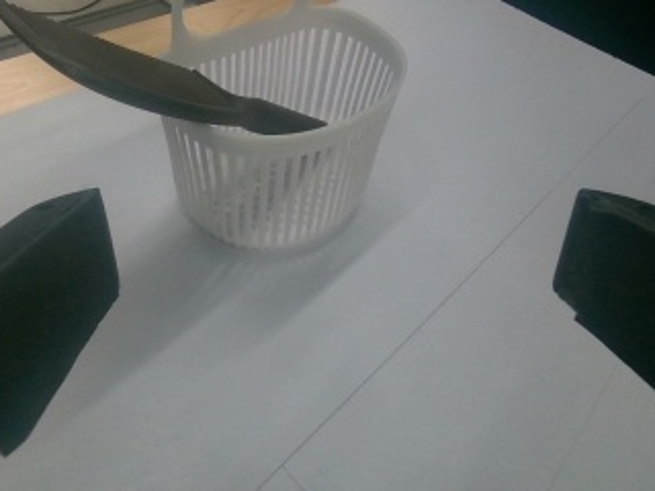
[request] what depth is point [555, 453] at
Report lengths in cm. Round it.
[reply] 22 cm
[request] How far would I have to move to get from point [398, 430] to point [326, 64] in a straight line? Report lengths in cm. Round it.
[reply] 22 cm
[request] Tell which is farther away: point [525, 471] or point [326, 64].
[reply] Point [326, 64]
[request] Give the depth of point [572, 438] relative to the camera. Report lengths in cm. Round it.
[reply] 23 cm
[request] Looking at this photo, what's the depth of point [351, 404]? Report lengths in cm. Round it.
[reply] 22 cm
